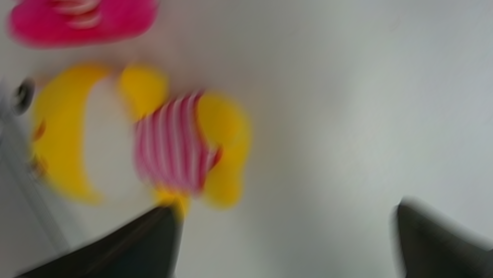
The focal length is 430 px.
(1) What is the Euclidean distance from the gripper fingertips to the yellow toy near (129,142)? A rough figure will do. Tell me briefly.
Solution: roughly 223 millimeters
